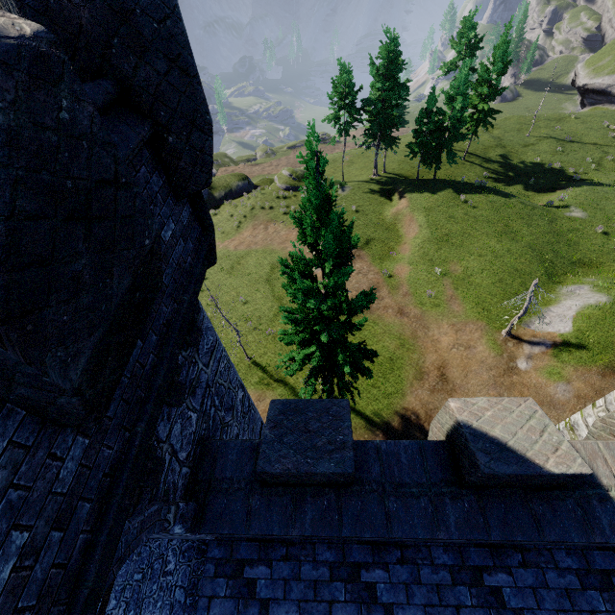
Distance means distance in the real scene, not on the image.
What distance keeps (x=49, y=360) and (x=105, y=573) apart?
7.44ft

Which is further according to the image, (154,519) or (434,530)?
(434,530)

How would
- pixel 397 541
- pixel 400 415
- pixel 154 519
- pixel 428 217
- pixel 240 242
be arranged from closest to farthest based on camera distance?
pixel 154 519
pixel 397 541
pixel 400 415
pixel 428 217
pixel 240 242

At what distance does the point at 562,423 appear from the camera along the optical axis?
405 inches

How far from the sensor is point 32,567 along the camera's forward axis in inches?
72.9

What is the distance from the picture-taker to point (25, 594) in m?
1.81

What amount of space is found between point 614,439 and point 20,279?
26.7ft

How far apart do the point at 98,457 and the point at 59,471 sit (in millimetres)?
358

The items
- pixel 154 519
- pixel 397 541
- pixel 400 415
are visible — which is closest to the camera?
pixel 154 519

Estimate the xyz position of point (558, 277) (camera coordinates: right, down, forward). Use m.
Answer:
(18.94, -2.28, 23.17)

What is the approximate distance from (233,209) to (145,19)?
1460 inches

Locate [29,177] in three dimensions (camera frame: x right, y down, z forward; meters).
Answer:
(-1.23, -0.58, 1.36)

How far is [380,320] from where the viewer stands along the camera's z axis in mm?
22766

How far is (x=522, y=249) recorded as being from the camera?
2483cm

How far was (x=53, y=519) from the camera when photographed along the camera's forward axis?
2000mm

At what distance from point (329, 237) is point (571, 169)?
43.5 metres

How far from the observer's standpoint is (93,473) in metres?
2.35

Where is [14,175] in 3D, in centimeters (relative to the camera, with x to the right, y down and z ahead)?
(-123, -56, 130)

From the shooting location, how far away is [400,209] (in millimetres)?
31328

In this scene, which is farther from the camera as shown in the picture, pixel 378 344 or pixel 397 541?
pixel 378 344

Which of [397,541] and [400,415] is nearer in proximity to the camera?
[397,541]

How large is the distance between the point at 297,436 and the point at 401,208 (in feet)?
101

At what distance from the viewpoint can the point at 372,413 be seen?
17.5 m
